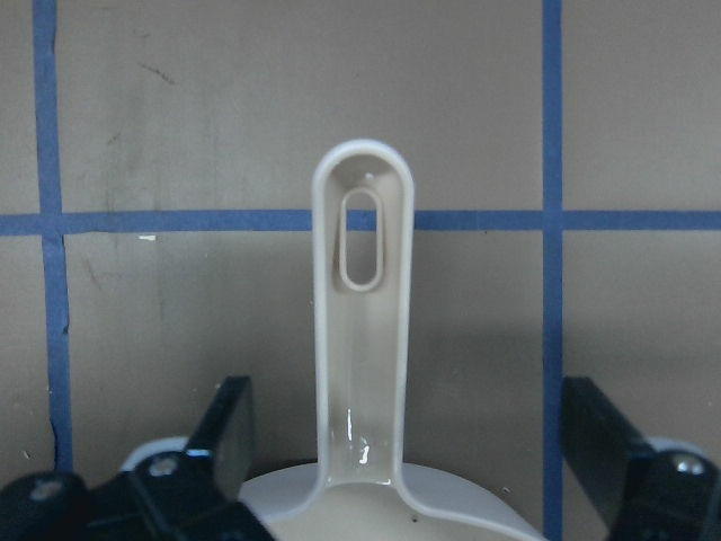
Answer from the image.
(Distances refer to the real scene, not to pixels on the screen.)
The segment joining pixel (571,32) and pixel (631,40) has a length of 3 centimetres.
Pixel (477,28) lies at a distance from pixel (266,274) of about 16 centimetres.
The camera is separated from pixel (631,40) by 25 centimetres.
The photo places pixel (316,415) at a depth of 25 centimetres.
